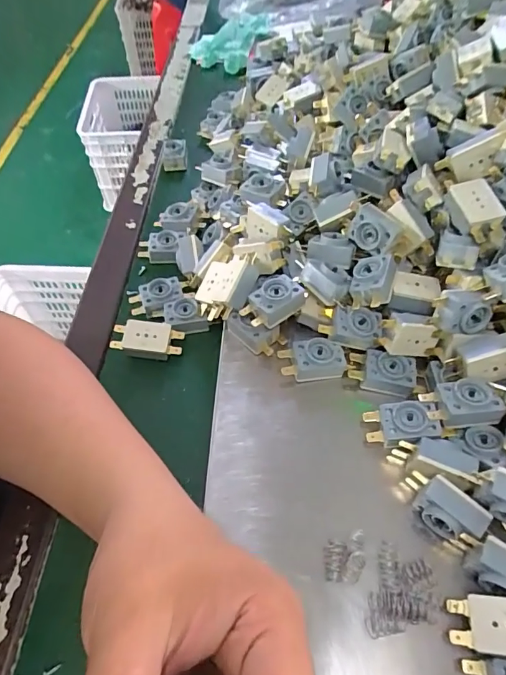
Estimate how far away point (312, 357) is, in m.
0.320
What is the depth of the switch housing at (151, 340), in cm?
36.8
